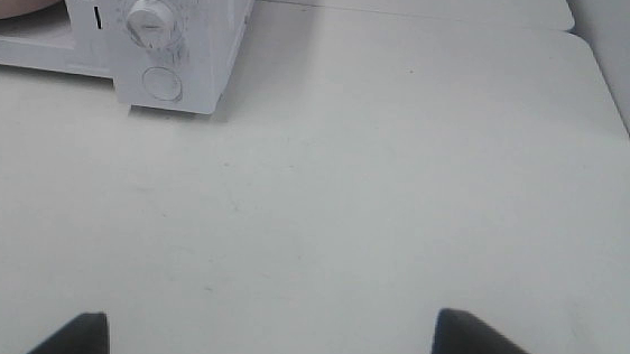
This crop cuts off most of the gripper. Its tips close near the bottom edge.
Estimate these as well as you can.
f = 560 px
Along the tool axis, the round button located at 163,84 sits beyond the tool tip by 40.8 centimetres.
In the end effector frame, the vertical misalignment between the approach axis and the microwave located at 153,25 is 4.8 centimetres up.
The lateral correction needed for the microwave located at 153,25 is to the left.
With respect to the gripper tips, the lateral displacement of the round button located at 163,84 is 8.8 centimetres to the left.
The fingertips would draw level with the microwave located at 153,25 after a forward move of 36.2 centimetres.
